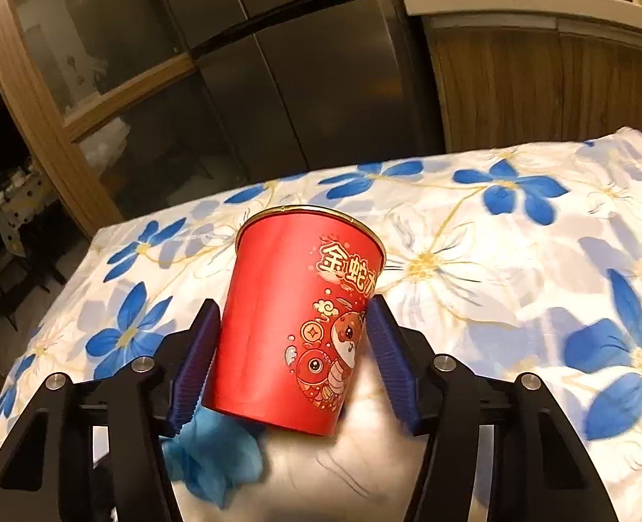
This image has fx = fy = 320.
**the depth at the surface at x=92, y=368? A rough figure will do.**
approx. 18 centimeters

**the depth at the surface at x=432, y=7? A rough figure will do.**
approx. 46 centimeters

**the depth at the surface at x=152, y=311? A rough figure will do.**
approx. 21 centimeters

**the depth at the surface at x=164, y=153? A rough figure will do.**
approx. 97 centimeters

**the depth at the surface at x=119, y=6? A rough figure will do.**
approx. 62 centimeters

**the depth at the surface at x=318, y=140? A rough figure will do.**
approx. 80 centimeters

